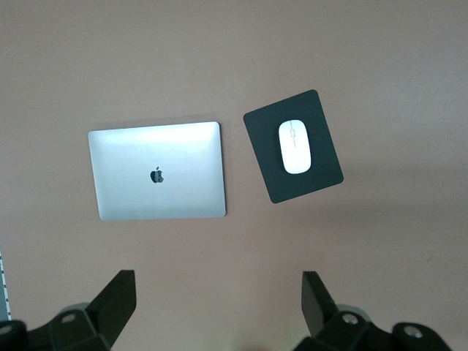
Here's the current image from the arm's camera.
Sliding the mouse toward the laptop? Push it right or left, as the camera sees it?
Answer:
left
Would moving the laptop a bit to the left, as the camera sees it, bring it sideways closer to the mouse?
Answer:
no
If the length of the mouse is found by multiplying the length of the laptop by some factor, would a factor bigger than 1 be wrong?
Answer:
yes
